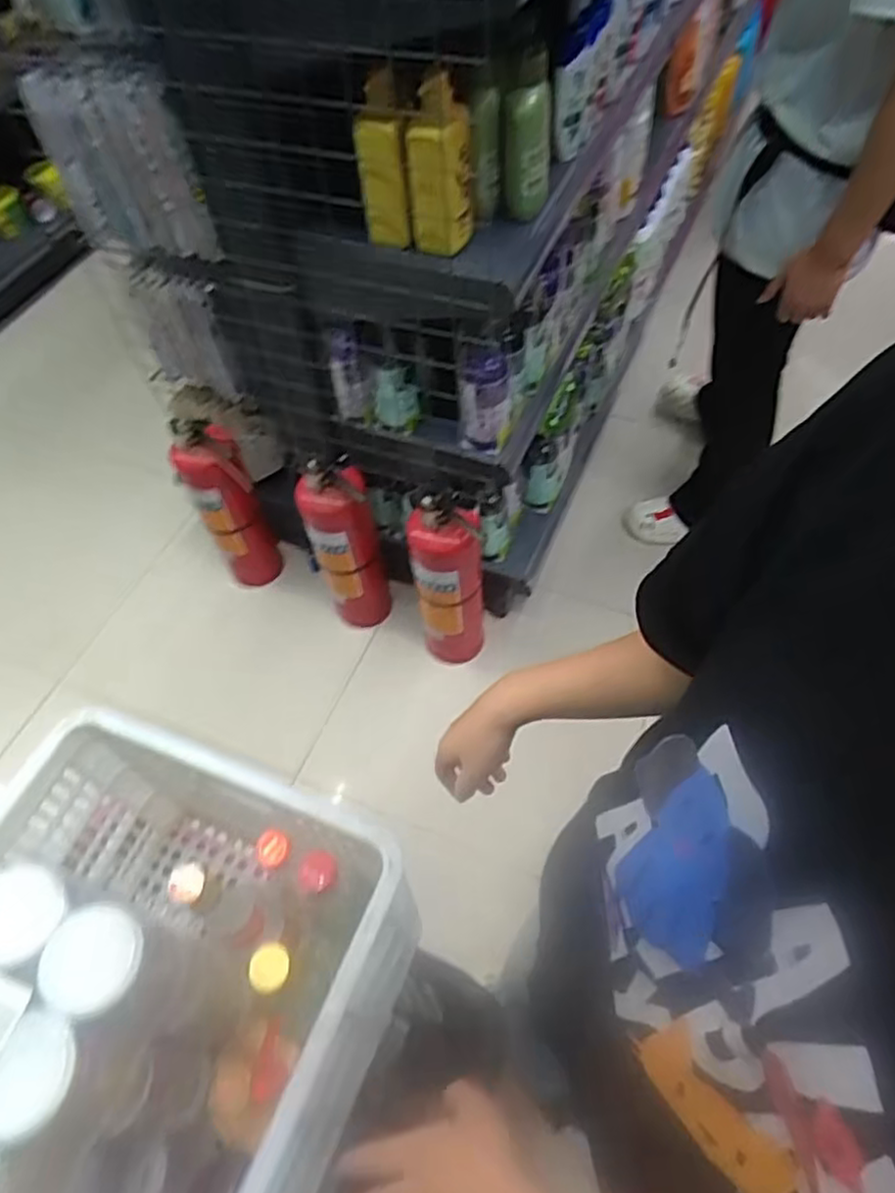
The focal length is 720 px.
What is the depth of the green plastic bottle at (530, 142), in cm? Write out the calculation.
Endpoints: (528, 85), (526, 222)
Physical size: about 17.3 cm
Size in pixels = sqrt((528 - 526)^2 + (222 - 85)^2) = 137 px
Depth = focal length * physical size / size in pixels = 720 * 17.3 / 137 = 90.9 cm
